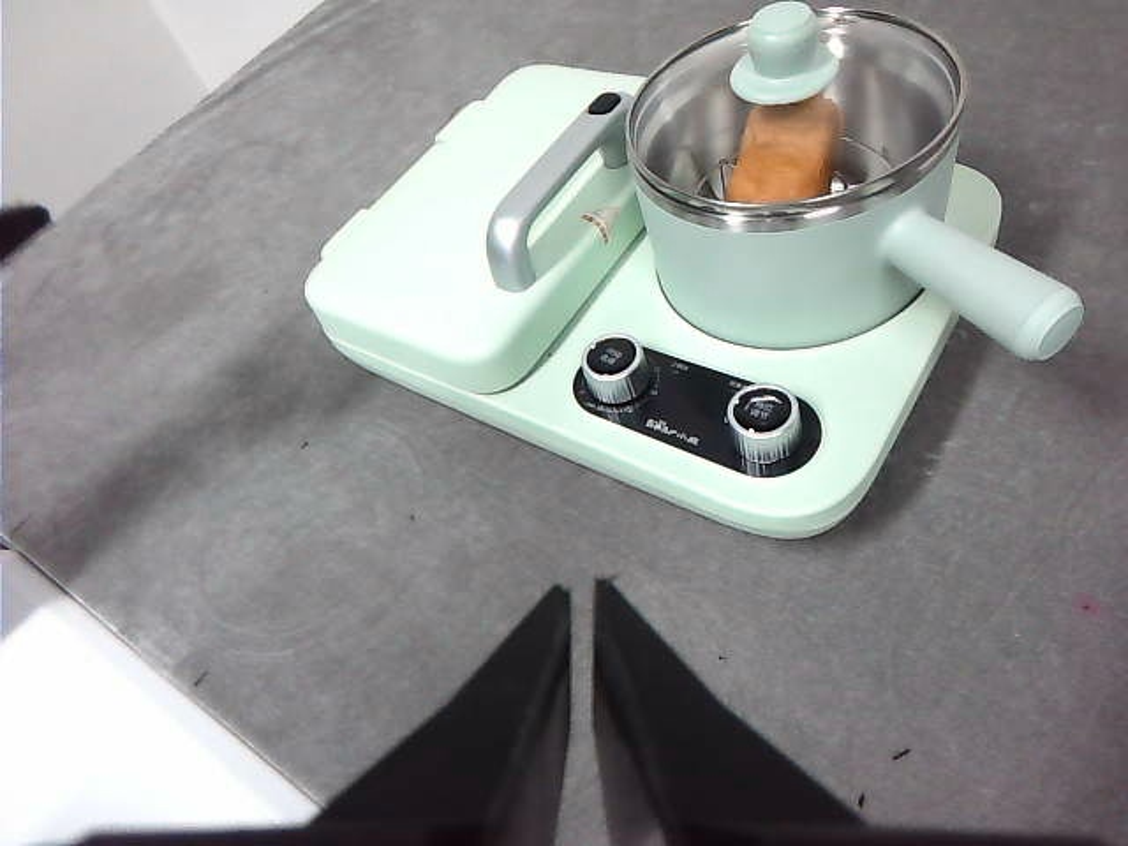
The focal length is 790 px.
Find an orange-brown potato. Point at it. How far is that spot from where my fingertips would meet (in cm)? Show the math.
Where the fingertips would meet: at (584, 611), depth ≈ 12.3 cm
Orange-brown potato: at (785, 163), depth ≈ 37.9 cm
Ahead = object depth - fingertip depth = 37.9 - 12.3 = 25.6 cm
Right of the fingertips ≈ 9.7 cm
Down from the fingertips ≈ -15.2 cm
Total distance = √(ahead² + right² + down²) = √(25.6² + 9.7² + (-15.2)²) = 31.3 cm
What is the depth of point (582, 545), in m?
0.436
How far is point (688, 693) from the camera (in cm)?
8.8
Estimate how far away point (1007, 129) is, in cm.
55.0
